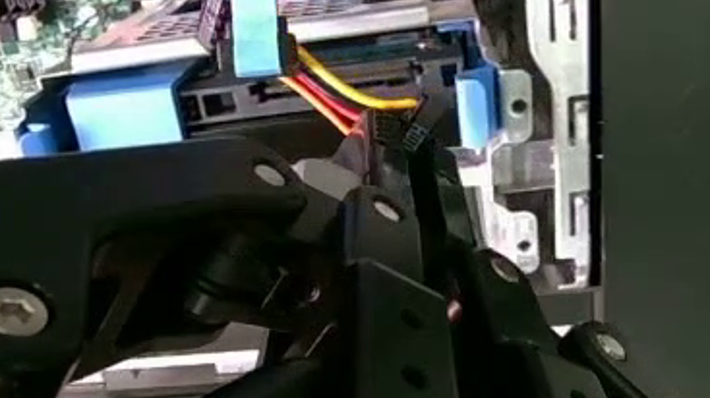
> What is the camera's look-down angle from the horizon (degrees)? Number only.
66
